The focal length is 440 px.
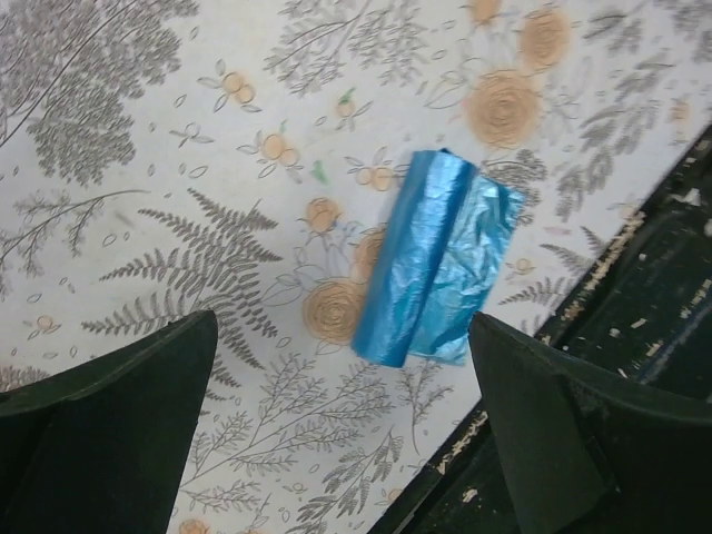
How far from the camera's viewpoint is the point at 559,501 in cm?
8.9

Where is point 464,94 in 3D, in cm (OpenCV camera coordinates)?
(6.3, -9.6, 23.5)

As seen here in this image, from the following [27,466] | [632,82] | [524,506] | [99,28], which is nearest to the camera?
[27,466]

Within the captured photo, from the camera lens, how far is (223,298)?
0.800 ft

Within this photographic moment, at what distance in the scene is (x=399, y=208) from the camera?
23.7 cm

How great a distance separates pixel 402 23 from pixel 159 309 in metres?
0.199

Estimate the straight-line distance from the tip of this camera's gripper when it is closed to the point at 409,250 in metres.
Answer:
0.091

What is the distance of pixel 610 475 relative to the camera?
0.072m

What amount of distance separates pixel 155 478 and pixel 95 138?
0.179 m

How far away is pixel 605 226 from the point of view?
26.6 centimetres

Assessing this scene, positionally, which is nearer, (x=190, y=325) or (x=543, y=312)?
(x=190, y=325)

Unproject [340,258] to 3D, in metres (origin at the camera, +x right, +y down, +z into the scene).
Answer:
(-0.004, -0.007, 0.248)

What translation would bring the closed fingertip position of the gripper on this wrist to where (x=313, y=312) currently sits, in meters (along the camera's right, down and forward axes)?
(-0.018, 0.006, 0.104)

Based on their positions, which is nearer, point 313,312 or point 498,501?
point 313,312

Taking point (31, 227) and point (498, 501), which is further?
point (498, 501)

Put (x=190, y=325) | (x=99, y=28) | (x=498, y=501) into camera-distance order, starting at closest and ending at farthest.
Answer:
1. (x=190, y=325)
2. (x=99, y=28)
3. (x=498, y=501)

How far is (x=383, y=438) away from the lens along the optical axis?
280 mm

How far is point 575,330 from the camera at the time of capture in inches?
11.28

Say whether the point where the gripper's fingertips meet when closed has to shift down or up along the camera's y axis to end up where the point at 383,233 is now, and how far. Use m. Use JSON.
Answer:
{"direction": "up", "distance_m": 0.039}

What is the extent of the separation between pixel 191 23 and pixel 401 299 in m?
0.172

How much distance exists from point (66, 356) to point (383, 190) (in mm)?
198

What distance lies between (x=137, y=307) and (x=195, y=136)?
9.8 centimetres

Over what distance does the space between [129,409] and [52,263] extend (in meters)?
0.177

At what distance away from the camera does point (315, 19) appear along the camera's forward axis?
0.710 feet

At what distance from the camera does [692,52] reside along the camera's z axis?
24.7 cm

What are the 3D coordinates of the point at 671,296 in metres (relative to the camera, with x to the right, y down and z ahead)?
(0.217, 0.017, 0.289)

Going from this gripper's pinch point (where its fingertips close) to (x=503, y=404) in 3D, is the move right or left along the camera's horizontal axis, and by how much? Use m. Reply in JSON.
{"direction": "right", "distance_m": 0.044}
